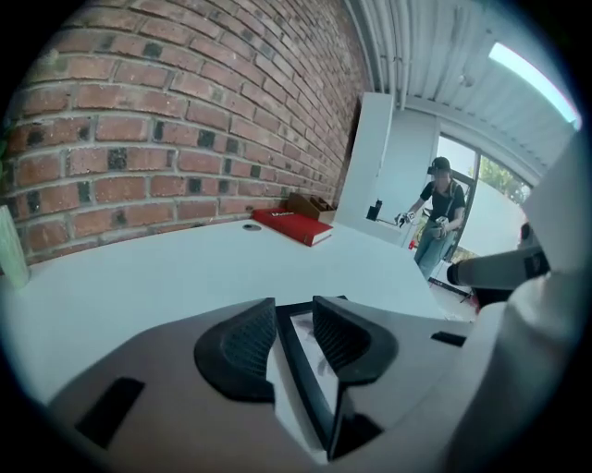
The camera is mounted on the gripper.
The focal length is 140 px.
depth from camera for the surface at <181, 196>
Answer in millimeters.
Looks like 266 mm.
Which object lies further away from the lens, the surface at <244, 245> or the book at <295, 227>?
The book at <295, 227>, it's more distant.
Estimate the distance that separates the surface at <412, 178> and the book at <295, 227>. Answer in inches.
Best guess: 92.0 in.
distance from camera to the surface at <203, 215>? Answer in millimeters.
Depth: 330 mm.
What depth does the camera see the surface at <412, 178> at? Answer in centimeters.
About 166.3 cm.
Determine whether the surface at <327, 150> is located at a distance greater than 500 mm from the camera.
Yep.
